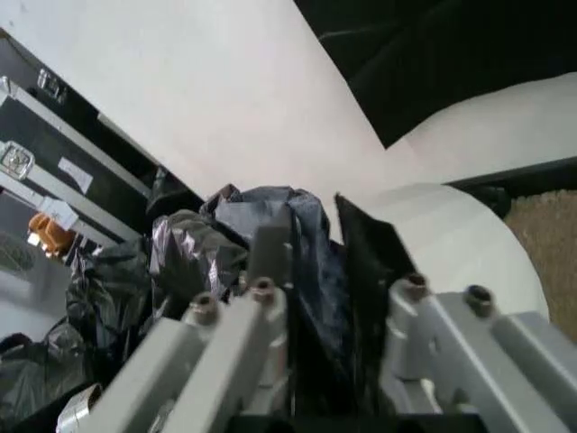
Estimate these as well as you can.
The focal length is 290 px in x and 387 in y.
### How far is the spot at (77, 283) from me, looking through this camera?
A) 89.0 cm
B) 41.9 cm
A) 89.0 cm

### Looking at this photo, what's the depth of the spot at (216, 167)?
A) 73.6 cm
B) 146.0 cm
C) 289.6 cm
A) 73.6 cm

### Are the camera and the spot at (508, 89) less than 20 cm apart?
A) Yes
B) No
B) No

### what is distance of the spot at (429, 24) to the camera
A) 31.3 cm
B) 6.4 cm
C) 10.9 cm
D) 18.4 cm
A) 31.3 cm

